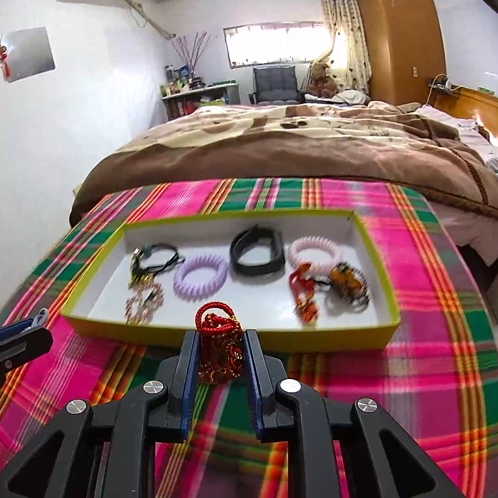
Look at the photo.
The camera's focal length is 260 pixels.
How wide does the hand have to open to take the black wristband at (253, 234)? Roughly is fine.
roughly 2 inches
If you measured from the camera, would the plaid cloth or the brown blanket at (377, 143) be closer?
the plaid cloth
